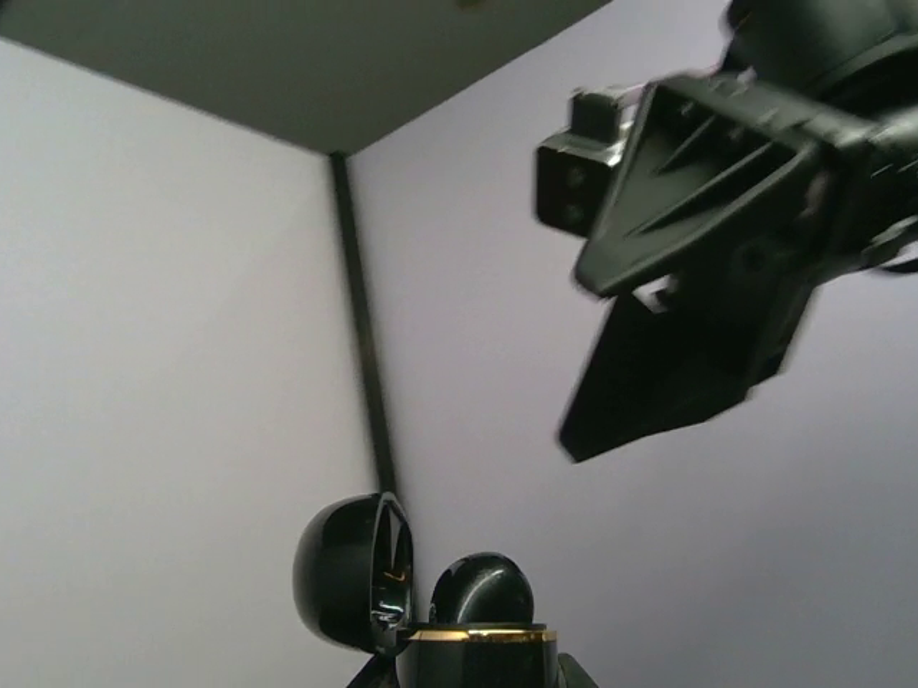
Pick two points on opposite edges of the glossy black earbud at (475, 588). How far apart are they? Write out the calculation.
True span: about 1.6 cm
Endpoints: (434, 589), (529, 587)
Span in pixels = sqrt((529 - 434)^2 + (589 - 587)^2) = 95 px
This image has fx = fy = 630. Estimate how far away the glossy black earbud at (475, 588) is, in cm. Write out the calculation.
Depth = focal length * true span / span in pixels = 630 * 1.6 / 95 = 10.6 cm
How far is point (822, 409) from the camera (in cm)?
62.2
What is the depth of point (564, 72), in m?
0.79
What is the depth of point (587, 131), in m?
0.26
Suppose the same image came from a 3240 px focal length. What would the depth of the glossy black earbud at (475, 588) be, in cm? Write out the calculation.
Depth = focal length * true span / span in pixels = 3240 * 1.6 / 95 = 54.6 cm
